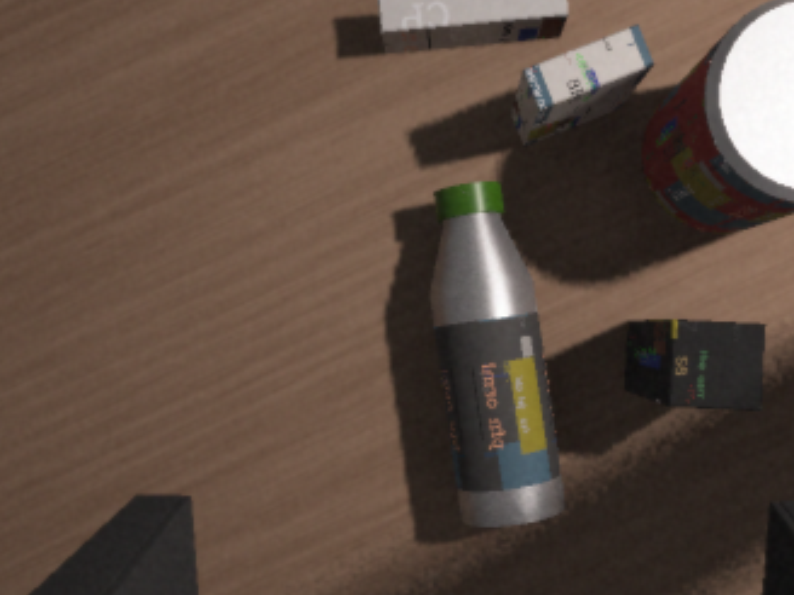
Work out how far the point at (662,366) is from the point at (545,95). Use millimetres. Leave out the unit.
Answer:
115
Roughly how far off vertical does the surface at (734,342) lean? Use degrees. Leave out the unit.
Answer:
90
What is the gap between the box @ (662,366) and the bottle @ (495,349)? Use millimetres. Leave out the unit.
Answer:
37
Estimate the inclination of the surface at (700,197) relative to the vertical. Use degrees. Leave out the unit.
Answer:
0
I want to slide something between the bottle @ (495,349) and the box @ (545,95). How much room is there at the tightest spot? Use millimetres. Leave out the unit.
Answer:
25
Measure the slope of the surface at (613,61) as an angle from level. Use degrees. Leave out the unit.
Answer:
1
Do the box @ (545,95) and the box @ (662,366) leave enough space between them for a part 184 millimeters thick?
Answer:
No
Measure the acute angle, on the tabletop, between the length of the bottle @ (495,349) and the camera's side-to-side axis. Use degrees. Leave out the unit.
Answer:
82
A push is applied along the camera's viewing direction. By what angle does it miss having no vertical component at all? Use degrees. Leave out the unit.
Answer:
86
